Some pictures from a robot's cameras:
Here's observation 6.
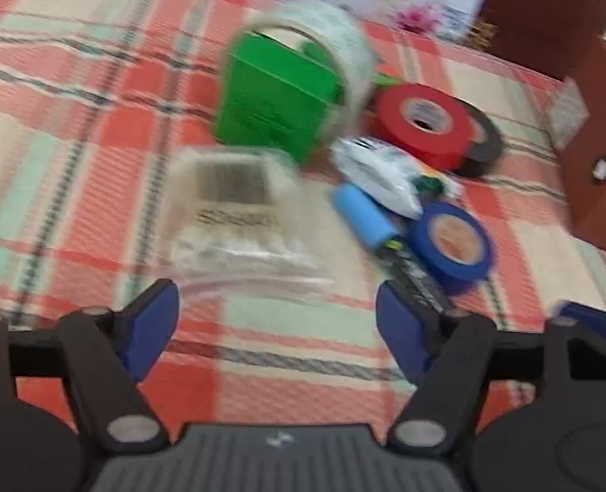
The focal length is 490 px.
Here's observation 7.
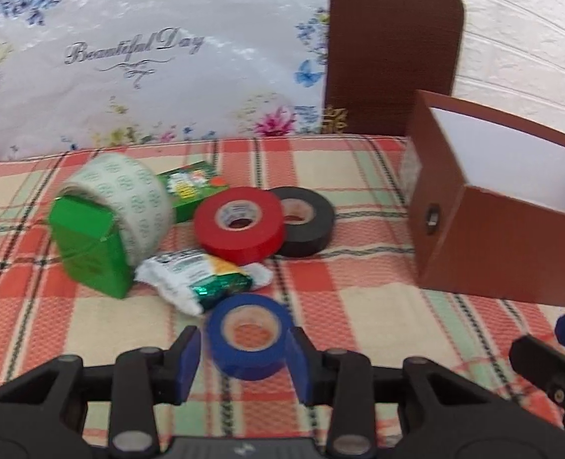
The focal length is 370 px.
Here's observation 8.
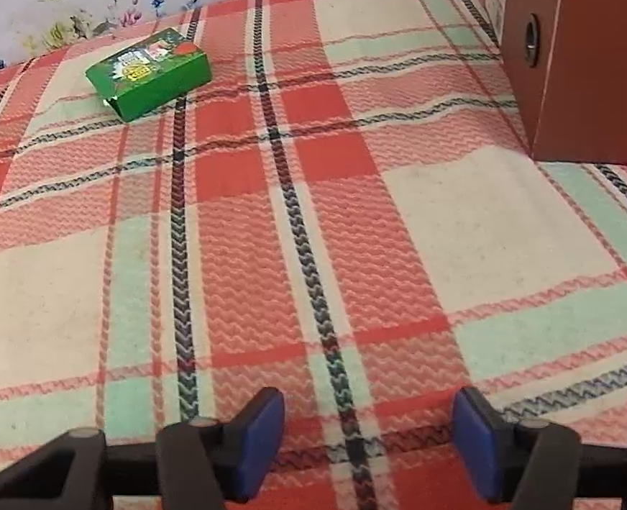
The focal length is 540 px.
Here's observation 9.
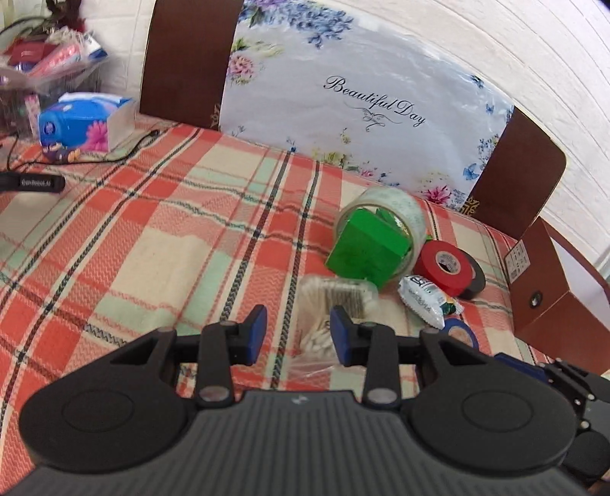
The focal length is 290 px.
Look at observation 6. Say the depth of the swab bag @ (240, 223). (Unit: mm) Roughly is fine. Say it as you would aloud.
Two hundred sixteen millimetres.

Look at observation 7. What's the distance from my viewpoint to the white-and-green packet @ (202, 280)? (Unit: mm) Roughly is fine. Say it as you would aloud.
Two hundred twenty-eight millimetres.

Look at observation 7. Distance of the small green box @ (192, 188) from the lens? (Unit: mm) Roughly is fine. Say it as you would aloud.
Three hundred twenty-seven millimetres.

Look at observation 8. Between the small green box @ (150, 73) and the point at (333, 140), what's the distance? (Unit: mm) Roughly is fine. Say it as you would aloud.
One hundred seventeen millimetres.

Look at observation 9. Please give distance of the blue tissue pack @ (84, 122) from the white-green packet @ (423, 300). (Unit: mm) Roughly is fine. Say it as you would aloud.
Four hundred forty-three millimetres.

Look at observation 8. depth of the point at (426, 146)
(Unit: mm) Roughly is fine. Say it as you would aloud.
Two hundred forty-two millimetres.

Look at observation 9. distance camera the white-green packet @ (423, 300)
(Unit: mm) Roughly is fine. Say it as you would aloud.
Two hundred forty-two millimetres.

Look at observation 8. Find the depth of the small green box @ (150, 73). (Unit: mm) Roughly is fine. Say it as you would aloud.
Two hundred eighty-two millimetres.

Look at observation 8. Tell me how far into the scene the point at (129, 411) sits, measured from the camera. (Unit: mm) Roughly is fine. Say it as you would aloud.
One hundred sixty-six millimetres.

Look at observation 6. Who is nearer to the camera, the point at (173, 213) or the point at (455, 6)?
The point at (173, 213).

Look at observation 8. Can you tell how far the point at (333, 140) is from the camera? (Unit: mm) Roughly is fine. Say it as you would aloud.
Two hundred fifty millimetres.

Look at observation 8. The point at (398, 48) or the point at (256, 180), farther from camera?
The point at (398, 48).

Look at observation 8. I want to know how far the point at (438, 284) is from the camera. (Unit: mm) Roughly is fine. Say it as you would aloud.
One hundred eighty-eight millimetres.

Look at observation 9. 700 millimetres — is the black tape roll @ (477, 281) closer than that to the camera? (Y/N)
Y.

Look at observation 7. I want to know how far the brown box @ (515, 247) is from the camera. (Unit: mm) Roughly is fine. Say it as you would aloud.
Two hundred thirty-nine millimetres.

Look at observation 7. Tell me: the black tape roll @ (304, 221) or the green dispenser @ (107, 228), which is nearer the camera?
The green dispenser.

